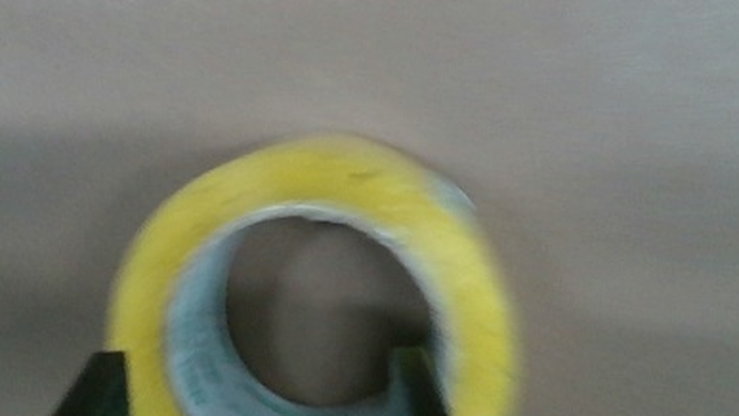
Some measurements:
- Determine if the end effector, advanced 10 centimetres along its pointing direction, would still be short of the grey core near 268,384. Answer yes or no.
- no
